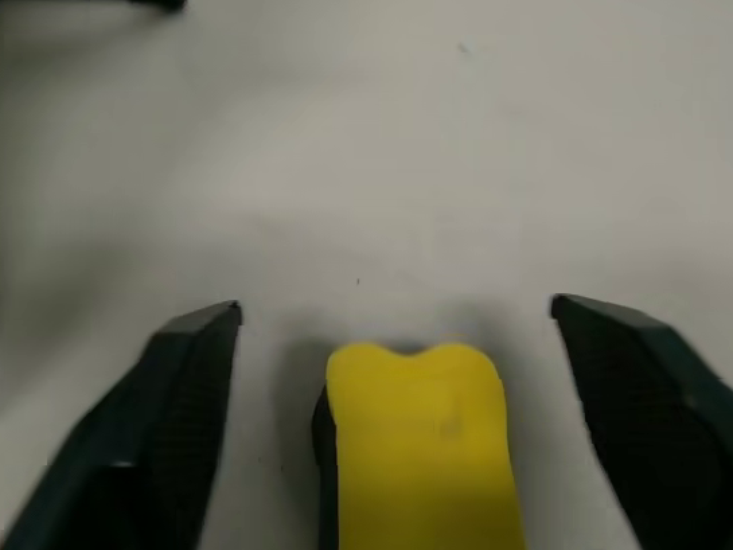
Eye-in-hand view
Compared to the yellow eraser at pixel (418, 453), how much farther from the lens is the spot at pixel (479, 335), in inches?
1.3
